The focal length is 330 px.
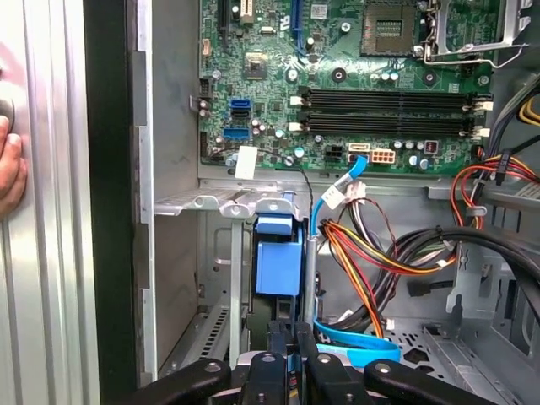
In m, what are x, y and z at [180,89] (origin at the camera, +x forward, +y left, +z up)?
(0.253, 0.069, 0.090)

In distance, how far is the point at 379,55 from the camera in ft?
0.902

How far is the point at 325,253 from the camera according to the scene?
12.53 inches

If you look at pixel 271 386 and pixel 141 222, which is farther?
pixel 141 222

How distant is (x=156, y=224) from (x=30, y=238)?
0.708ft

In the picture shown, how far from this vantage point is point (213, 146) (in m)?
0.296

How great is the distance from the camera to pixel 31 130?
0.327 metres

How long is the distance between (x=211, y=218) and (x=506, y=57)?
279mm

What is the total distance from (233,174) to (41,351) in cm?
28.9

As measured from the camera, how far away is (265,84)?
11.26 inches

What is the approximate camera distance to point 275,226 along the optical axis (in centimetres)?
15.5

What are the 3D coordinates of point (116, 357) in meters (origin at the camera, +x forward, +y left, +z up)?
(0.158, 0.074, -0.072)

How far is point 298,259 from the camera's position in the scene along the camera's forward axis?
6.39 inches

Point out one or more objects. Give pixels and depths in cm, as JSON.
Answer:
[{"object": "disk", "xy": [278, 267], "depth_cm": 16.3}]

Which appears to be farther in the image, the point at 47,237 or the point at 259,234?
the point at 47,237

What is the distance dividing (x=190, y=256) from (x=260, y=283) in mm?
152

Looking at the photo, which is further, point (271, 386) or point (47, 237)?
point (47, 237)

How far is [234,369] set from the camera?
111 mm
